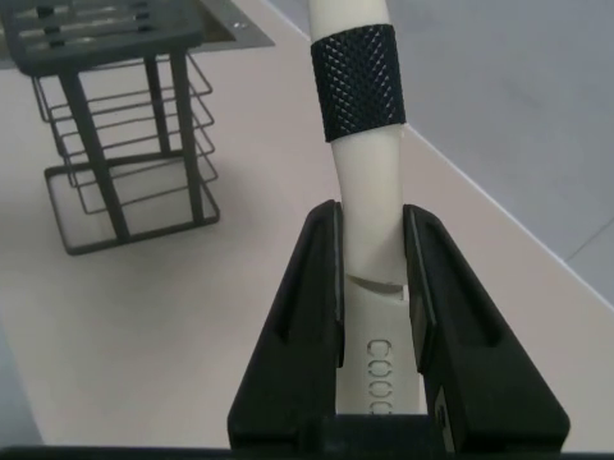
Please report how much more distance separates the camera from the surface at [431, 78] than from the surface at [599, 242]. (in m) Digits only.
0.112
Pick the nearer of the surface at [546, 277] and the surface at [236, 308].
surface at [236, 308]
Depth estimate for the surface at [582, 171], please. (in m) Digits only.
0.472
What's the camera's distance to the surface at [149, 277], in m? Digits only.
0.407
depth of the surface at [583, 410]
(in m) Digits only.
0.426
Give an estimate of the distance between the surface at [149, 277] and the surface at [582, 171]. (in m) Digits only.
0.494
I'd like to know the distance between the surface at [431, 78] and the surface at [583, 410]. (in m) Digits only.
0.464
